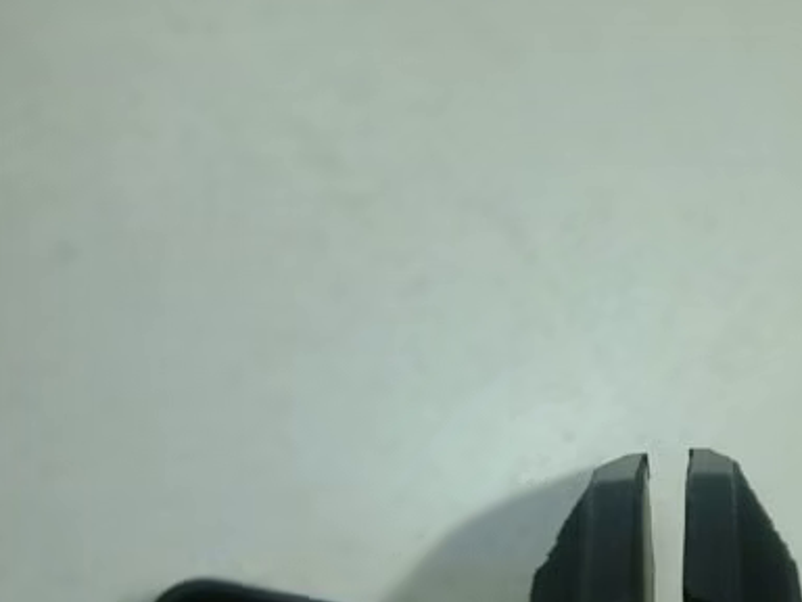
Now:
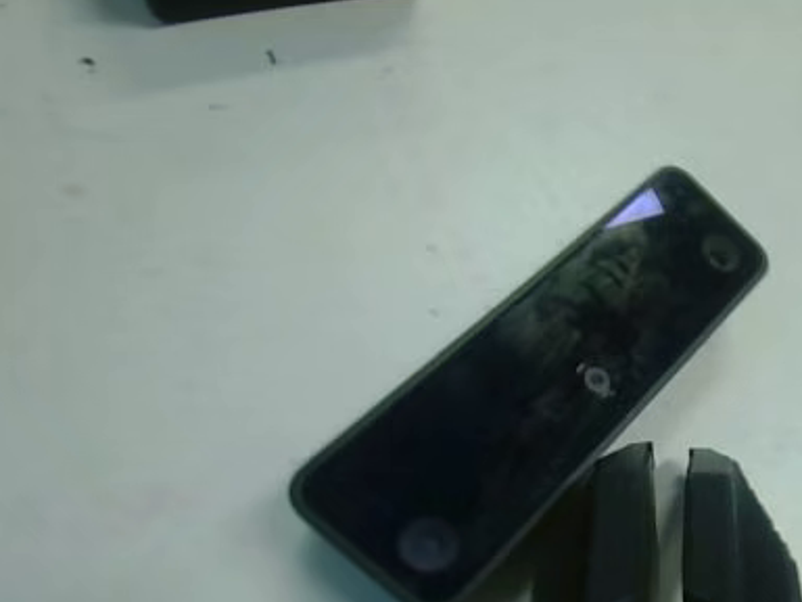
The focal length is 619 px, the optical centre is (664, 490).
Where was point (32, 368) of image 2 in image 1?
out of view
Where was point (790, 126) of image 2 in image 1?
[236, 472]
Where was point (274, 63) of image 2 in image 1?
out of view
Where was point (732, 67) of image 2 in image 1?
[77, 399]
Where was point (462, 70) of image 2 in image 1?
out of view
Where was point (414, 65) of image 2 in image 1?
out of view
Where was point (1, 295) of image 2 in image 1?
out of view
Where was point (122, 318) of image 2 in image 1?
out of view
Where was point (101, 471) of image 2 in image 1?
out of view
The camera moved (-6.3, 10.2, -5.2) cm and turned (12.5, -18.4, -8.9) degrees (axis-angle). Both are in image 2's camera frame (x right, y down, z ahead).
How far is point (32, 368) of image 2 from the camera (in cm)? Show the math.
Match in image 1: out of view, so can't triangulate
Depth ≈ 8.7 cm
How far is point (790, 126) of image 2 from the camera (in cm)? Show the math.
Match in image 1: (236, 472)
Lens distortion: small
Without the rotation = (236, 472) rotated by (-12.5, 18.4, 8.9) degrees = (478, 558)
Parallax in y = 558 - 126 = 432 px
Pixels from centre = 558 - 490 = 68 px
Depth = (focal length × move down - pixels from centre × move ahead) / parallax = (619 × 10.2 - 68 × (-5.2)) / 432 = (6313.8 - (-353.6)) / 432 = 6667.4 / 432 = 15.4 cm
